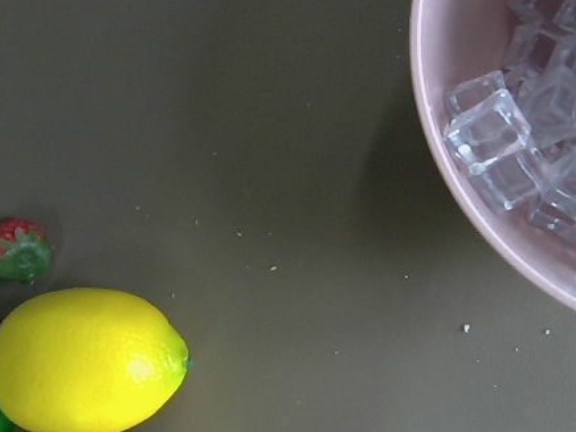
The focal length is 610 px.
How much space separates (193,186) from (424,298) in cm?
12.9

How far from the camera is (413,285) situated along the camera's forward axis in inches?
11.61

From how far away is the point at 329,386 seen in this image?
30.4 cm

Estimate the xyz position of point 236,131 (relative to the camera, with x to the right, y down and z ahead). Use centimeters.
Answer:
(-2.6, -4.3, 31.3)

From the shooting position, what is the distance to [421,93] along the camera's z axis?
7.76 inches

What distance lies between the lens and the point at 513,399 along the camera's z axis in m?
0.28

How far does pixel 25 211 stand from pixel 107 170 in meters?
0.05

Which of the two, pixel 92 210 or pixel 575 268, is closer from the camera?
pixel 575 268

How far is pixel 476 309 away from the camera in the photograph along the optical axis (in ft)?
0.95

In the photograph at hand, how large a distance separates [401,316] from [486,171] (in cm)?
9.9

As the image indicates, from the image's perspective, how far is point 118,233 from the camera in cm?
32.6

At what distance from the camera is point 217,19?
0.31m

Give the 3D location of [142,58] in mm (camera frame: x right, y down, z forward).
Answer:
(-75, -81, 323)

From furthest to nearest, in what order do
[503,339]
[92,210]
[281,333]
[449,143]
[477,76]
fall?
[92,210] → [281,333] → [503,339] → [477,76] → [449,143]

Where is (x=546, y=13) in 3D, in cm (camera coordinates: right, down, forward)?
(11.1, -8.7, 25.6)

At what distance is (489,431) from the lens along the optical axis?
288mm

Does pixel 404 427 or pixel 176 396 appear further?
pixel 176 396

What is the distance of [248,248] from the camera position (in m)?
0.31

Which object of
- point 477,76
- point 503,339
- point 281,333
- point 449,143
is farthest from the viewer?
point 281,333

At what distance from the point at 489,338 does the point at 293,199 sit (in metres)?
0.12

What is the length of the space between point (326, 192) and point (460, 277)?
7.7cm

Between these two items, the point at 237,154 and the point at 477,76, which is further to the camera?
the point at 237,154

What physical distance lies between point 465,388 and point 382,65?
162mm
